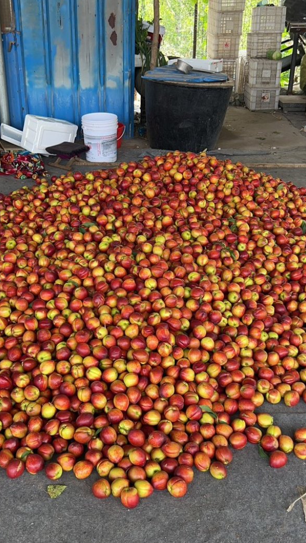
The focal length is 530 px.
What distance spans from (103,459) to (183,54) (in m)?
12.9

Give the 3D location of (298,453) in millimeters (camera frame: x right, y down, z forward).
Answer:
(691, 863, 2505)

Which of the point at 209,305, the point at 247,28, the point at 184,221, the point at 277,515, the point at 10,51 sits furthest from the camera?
the point at 247,28

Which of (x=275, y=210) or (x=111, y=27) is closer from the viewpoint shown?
(x=275, y=210)

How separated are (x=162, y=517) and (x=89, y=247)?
1742mm

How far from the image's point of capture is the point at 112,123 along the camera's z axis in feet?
21.6

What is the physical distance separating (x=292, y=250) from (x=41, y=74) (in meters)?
4.89

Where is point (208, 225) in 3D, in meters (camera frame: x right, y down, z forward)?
(0.38, -0.31, 3.64)

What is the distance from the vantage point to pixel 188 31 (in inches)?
521

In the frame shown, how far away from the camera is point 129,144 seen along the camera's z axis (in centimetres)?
759

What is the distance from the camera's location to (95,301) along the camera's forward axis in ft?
9.65

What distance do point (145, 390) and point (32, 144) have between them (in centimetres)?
498

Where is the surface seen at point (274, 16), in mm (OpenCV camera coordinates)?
(2186, -4603, 9990)

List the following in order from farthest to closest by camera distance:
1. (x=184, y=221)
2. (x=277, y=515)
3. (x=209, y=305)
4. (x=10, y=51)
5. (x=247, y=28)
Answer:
(x=247, y=28) → (x=10, y=51) → (x=184, y=221) → (x=209, y=305) → (x=277, y=515)

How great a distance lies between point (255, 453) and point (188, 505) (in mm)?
473

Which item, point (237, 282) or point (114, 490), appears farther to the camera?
point (237, 282)

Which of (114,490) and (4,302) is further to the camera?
(4,302)

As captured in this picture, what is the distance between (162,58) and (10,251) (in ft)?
21.3

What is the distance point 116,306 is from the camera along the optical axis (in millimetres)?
2910

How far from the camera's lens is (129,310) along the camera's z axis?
2840 mm

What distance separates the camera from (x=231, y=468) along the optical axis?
2462 millimetres

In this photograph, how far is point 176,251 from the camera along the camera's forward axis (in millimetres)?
3283

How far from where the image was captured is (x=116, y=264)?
3.20 metres
